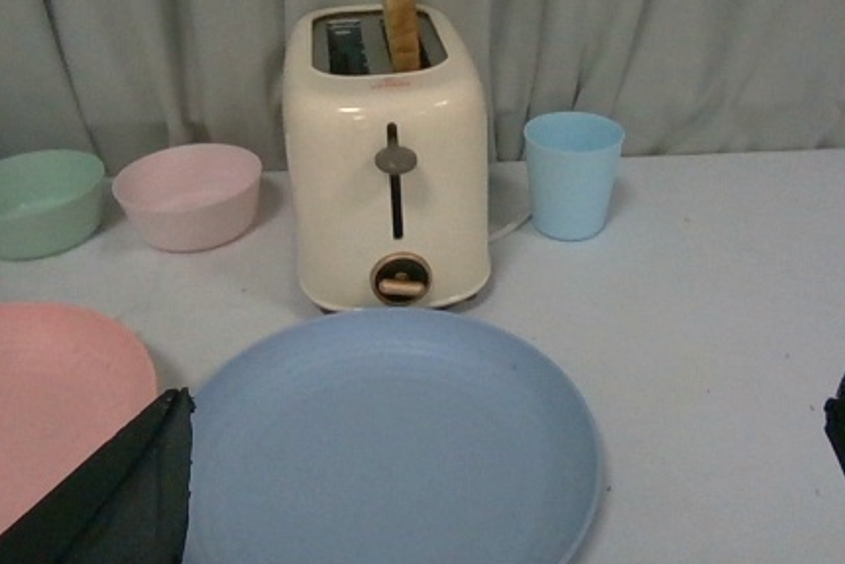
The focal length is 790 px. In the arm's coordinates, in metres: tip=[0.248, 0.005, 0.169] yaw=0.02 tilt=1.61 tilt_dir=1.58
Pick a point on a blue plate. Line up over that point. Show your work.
Blue plate: pixel (378, 472)
Where the gripper would land: below the image
Offset right in the image ≈ -0.035 m
Offset up in the image ≈ 0.227 m
Image right, in the arm's axes = (cos(yaw), sin(yaw)) = (cos(0.02), sin(0.02)) = (1.000, 0.020)
Image up, in the arm's axes = (-sin(yaw), cos(yaw)) = (-0.020, 1.000)
Move = offset right × image right + offset up × image up = -0.035 × (1.000, 0.020) + 0.227 × (-0.020, 1.000) = (-0.040, 0.226) m
Target = tip + move = (0.248, 0.005) + (-0.040, 0.226) = (0.208, 0.231) m
Distance to move = √((-0.040)² + 0.226²) = 0.230 m
Lined up to begin with (within 0.02 m)? 0.230 ≥ 0.02, so no
